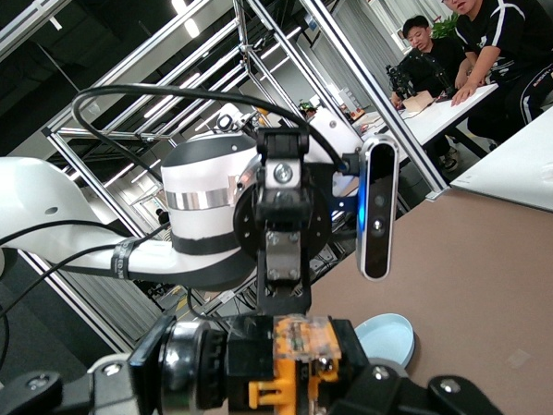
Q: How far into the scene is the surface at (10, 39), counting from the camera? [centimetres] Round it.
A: 101 centimeters.
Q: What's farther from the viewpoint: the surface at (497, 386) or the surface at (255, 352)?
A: The surface at (497, 386).
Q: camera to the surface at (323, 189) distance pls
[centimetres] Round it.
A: 26 centimeters.
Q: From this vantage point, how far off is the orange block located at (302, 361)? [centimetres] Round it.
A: 12 centimeters.
